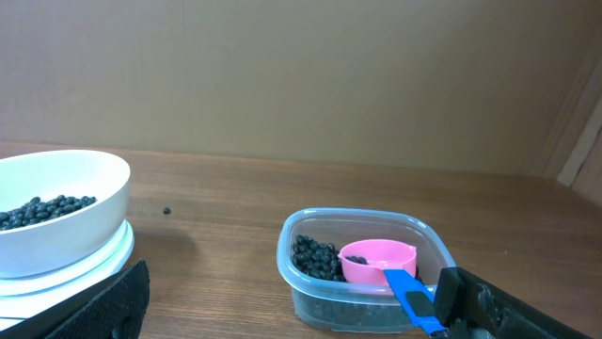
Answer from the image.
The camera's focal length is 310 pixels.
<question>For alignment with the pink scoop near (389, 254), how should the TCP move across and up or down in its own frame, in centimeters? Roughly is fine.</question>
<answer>10 right and 15 down</answer>
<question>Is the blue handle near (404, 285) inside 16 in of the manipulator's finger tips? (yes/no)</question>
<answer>Yes</answer>
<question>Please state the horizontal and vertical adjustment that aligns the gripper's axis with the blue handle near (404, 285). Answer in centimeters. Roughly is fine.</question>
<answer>8 right and 11 down</answer>
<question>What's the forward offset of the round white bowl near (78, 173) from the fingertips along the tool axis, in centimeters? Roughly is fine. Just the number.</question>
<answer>26</answer>
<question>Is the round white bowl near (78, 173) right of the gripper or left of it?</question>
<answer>left</answer>
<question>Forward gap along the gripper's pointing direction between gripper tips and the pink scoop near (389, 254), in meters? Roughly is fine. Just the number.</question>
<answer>0.19</answer>
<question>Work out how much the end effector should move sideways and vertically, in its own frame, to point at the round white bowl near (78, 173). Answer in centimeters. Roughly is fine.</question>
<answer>27 left and 9 down</answer>
